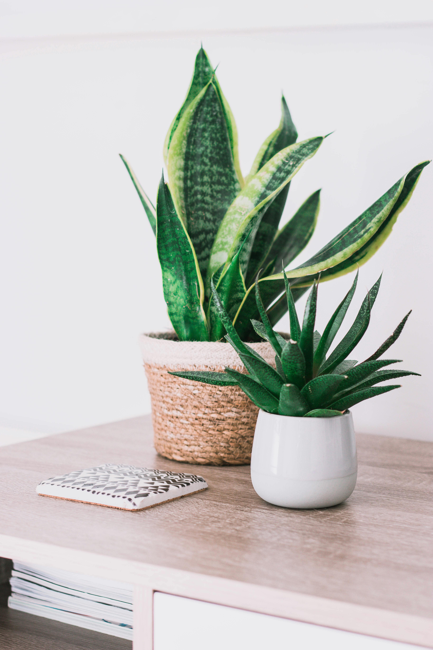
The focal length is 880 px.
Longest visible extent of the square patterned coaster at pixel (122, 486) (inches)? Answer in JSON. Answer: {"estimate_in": 5.5}
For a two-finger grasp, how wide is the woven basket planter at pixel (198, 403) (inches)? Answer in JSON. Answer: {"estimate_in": 5.4}
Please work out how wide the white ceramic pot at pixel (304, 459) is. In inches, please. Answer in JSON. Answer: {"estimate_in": 3.3}
